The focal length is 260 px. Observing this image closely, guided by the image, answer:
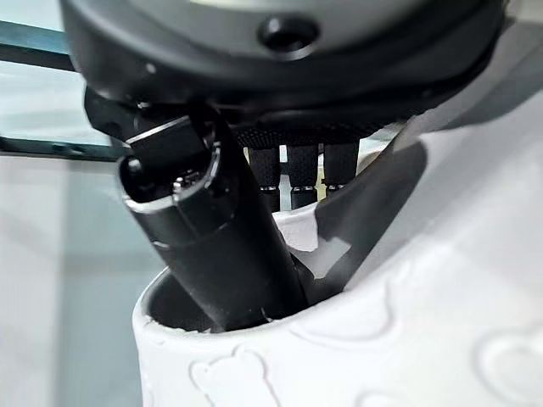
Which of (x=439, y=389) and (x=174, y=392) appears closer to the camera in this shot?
(x=439, y=389)

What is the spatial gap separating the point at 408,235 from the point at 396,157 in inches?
1.52

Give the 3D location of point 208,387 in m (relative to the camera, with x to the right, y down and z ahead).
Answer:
(-0.017, 0.047, 0.069)

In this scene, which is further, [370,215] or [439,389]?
[370,215]

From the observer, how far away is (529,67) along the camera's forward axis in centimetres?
6.1

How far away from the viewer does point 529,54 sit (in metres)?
0.063

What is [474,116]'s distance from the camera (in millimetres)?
70

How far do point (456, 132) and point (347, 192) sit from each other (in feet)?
0.135

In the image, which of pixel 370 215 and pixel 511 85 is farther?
pixel 370 215

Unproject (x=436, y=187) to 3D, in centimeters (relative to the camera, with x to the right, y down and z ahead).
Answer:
(4.3, -0.6, 6.7)

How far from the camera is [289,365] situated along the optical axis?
0.191ft

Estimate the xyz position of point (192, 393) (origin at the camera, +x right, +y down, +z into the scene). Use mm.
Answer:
(-22, 52, 73)

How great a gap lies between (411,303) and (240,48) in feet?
0.187

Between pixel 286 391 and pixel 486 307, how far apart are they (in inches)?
1.77

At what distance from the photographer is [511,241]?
47 mm

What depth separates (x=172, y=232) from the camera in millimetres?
58

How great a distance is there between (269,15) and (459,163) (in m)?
0.056

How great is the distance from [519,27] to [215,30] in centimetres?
7.8

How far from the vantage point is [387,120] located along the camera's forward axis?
6.5cm

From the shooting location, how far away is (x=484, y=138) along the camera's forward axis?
6.1 cm

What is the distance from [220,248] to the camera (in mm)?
63
